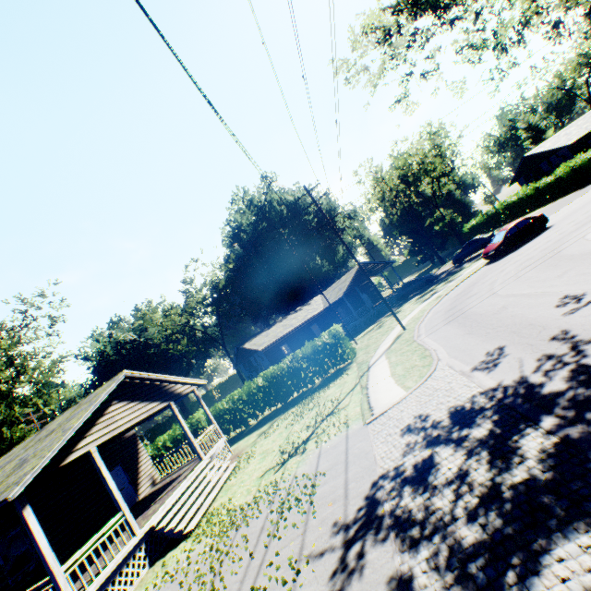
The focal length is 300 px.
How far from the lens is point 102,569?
8922mm

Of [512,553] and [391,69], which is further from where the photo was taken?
[391,69]

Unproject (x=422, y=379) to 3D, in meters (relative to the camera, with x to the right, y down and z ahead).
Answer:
(4.39, 2.92, 10.23)

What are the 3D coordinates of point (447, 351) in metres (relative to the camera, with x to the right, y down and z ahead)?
(5.92, 2.18, 11.51)

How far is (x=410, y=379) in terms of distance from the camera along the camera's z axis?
35.8 ft

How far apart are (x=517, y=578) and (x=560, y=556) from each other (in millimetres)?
544

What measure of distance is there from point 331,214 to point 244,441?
53.9m

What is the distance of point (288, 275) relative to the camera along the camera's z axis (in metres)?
50.2

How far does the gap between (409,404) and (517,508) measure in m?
5.10

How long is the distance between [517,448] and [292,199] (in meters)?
57.0

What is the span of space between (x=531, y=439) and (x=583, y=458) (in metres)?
0.89

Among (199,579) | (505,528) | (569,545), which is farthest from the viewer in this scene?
(199,579)

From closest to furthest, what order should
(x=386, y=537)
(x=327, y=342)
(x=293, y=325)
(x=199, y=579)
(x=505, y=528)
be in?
(x=505, y=528) → (x=386, y=537) → (x=199, y=579) → (x=327, y=342) → (x=293, y=325)

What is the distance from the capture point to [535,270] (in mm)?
14227

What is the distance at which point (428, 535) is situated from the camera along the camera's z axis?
15.5 feet

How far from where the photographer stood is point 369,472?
24.0 ft

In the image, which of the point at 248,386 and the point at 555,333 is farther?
the point at 248,386

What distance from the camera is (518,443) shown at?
5.25m

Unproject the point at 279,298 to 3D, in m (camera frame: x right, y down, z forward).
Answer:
(-2.68, 0.54, 49.09)

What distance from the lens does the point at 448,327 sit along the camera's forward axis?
14398 mm

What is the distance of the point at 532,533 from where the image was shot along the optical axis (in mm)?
3777

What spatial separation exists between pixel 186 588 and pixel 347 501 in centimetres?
493
